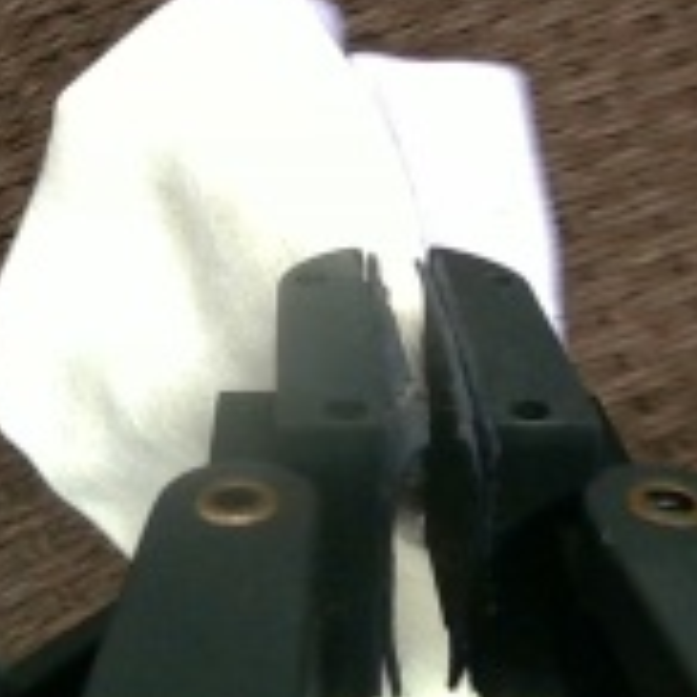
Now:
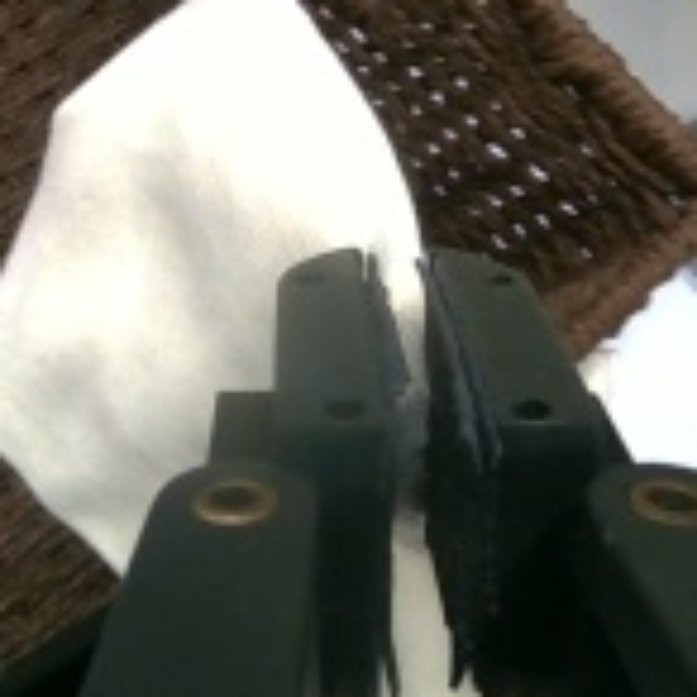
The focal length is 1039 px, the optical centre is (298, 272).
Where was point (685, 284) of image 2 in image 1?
out of view
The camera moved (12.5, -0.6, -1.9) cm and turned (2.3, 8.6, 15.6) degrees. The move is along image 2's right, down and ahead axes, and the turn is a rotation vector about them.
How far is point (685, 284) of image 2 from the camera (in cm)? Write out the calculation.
Match in image 1: out of view, so can't triangulate
Depth ≈ 35.1 cm
